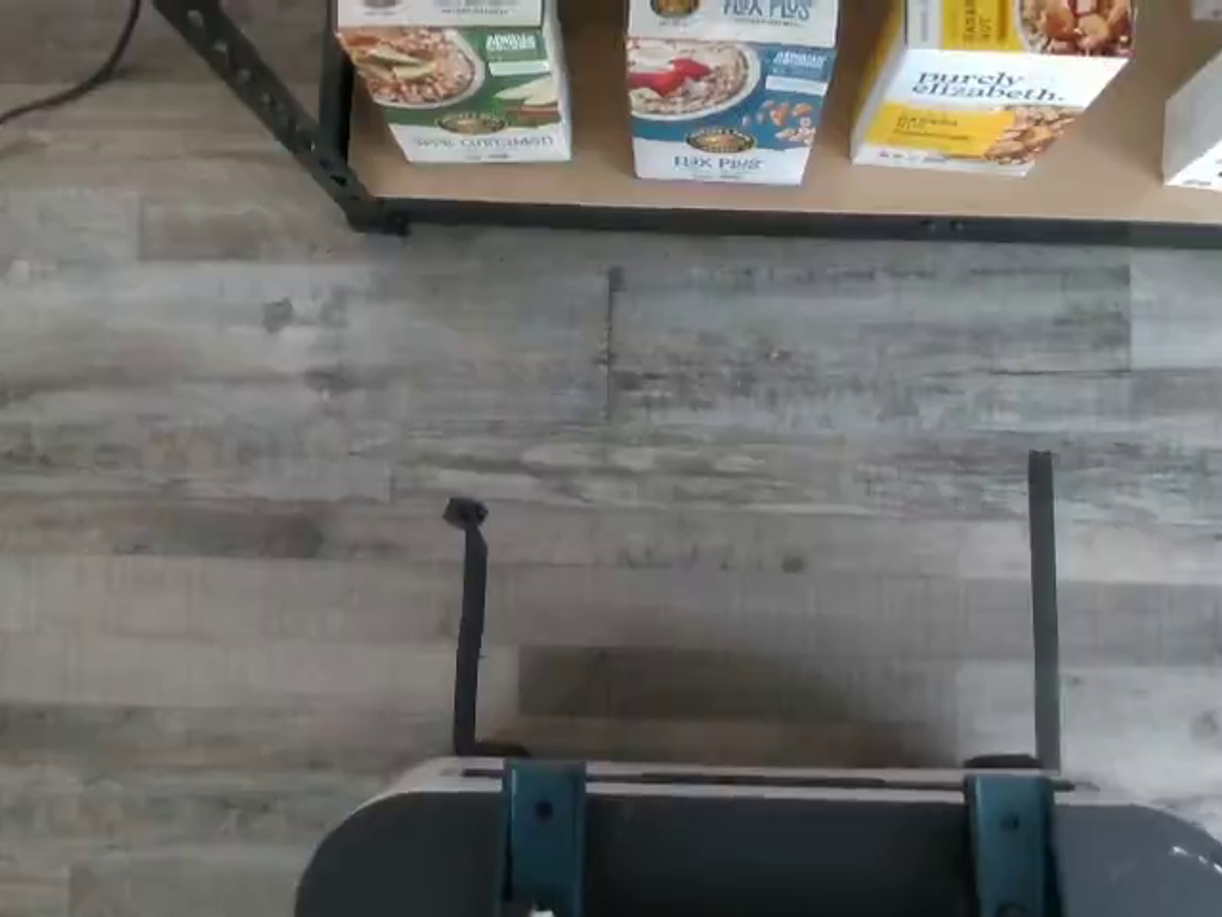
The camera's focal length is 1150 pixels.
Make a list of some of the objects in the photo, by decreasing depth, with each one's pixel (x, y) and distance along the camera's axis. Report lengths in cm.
- metal shelf: [1100, 184]; 87.3 cm
- green oatmeal box: [453, 81]; 74.0 cm
- blue oatmeal box: [720, 90]; 73.2 cm
- yellow cereal box: [990, 86]; 72.2 cm

